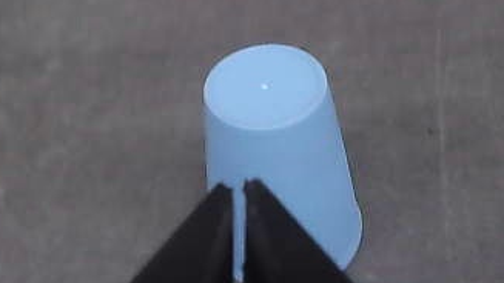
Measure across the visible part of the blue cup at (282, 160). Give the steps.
Physical span ~ 6.7 cm
Endpoints: (206, 179), (343, 146)
Apparent span = sqrt((343 - 206)**2 + (179 - 146)**2) = 141 px
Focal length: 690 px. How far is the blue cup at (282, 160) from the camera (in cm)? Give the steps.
Distance from the camera = focal length * physical span / apparent span = 690 * 6.7 / 141 = 32.8 cm
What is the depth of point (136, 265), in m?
0.38
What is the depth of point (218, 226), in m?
0.10
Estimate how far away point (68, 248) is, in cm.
39.1
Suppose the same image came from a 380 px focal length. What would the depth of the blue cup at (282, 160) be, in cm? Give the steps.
Distance from the camera = focal length * physical span / apparent span = 380 * 6.7 / 141 = 18.1 cm
